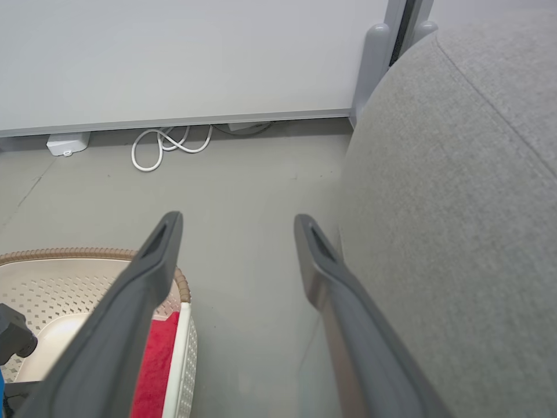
[request] From where this photo was taken, how far away is the light grey seat at (498, 204)?
[reply] 0.141 meters
[request] Which one is closer to the lens, the clothing at (157, 363) or the spot at pixel (43, 216), in this image?
[reply] the clothing at (157, 363)
[request] Depth reading at the cream perforated basket at (44, 278)?
[reply] 0.323 meters
[request] I need to know: is the spot at pixel (111, 341) nearer the camera than the spot at pixel (237, 224) is? Return a boolean.
[reply] true
